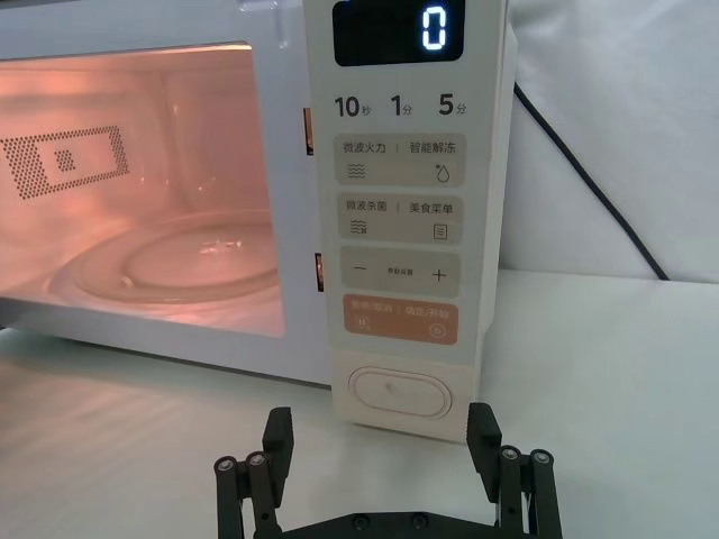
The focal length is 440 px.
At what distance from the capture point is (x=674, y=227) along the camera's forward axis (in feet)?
1.45

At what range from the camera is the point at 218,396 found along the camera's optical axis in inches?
12.51

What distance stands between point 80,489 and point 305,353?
148 mm

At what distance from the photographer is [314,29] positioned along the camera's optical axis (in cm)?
18.6

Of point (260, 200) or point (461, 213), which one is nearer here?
point (461, 213)

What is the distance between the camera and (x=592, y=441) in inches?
10.55

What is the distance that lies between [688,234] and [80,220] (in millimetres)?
619

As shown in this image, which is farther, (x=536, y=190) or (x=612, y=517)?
(x=536, y=190)

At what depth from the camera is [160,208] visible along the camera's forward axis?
559mm

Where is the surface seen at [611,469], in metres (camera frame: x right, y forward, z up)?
(0.143, 0.248, -0.112)

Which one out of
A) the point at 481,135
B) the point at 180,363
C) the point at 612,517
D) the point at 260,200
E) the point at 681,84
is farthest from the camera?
the point at 260,200

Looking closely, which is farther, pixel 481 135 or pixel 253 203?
pixel 253 203

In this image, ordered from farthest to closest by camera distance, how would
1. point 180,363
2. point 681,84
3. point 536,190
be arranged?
point 536,190, point 681,84, point 180,363

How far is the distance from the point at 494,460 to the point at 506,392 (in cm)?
17.5

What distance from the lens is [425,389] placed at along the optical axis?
0.791 ft

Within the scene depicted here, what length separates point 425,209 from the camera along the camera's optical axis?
20.2cm

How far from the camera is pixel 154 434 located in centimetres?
28.6

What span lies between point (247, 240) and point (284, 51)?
0.31m

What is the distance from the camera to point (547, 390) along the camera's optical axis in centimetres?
31.3

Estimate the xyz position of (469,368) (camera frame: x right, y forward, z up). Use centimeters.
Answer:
(5.7, 22.8, -5.0)

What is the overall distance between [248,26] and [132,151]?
1.248 ft

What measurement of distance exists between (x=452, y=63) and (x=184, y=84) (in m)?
0.44

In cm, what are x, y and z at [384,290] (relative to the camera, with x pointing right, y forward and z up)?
(1.3, 22.4, -0.9)
